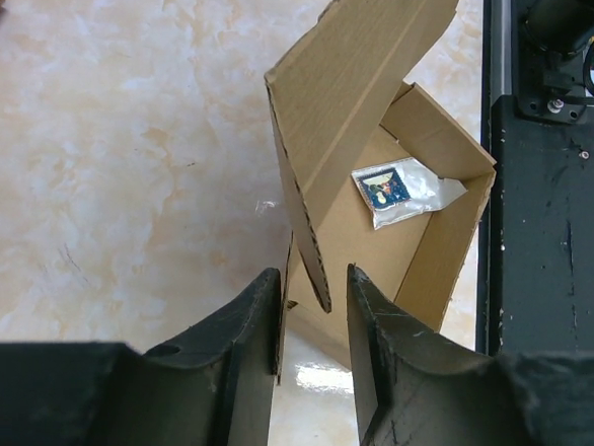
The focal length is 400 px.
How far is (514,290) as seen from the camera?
31.7 cm

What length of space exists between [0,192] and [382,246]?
0.942ft

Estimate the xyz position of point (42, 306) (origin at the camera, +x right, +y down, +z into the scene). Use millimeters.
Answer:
(-178, 58, 278)

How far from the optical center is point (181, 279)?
0.293 m

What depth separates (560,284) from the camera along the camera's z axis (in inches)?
12.62

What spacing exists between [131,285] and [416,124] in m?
0.242

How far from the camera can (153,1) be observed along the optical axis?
358 millimetres

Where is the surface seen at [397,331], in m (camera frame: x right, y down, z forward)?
(0.022, 0.024, 0.086)

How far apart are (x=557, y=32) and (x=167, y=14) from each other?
1.160ft

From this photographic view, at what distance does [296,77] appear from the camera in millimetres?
85

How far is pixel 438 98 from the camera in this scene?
0.363 meters

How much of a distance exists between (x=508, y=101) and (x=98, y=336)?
0.400m

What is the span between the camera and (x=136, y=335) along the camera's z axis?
28.0 cm

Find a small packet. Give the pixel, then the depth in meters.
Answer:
(396,186), 0.307 meters

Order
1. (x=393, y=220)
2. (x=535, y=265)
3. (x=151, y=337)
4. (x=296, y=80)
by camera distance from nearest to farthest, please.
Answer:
(x=296, y=80)
(x=151, y=337)
(x=393, y=220)
(x=535, y=265)

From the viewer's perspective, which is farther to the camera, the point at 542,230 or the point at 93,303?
the point at 542,230

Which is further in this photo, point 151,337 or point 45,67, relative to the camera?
point 45,67

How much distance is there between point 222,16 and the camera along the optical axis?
361mm
